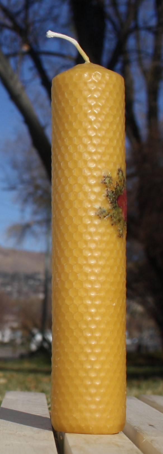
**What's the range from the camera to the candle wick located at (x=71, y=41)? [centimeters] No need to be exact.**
about 38cm

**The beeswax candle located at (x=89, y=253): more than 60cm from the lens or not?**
no

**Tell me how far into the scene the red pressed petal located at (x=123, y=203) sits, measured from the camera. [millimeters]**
about 381mm

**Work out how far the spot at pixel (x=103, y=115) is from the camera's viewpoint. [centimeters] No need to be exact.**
about 37cm

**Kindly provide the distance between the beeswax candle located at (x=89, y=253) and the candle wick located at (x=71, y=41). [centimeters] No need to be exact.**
about 12cm

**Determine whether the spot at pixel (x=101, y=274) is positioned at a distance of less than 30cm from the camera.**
no

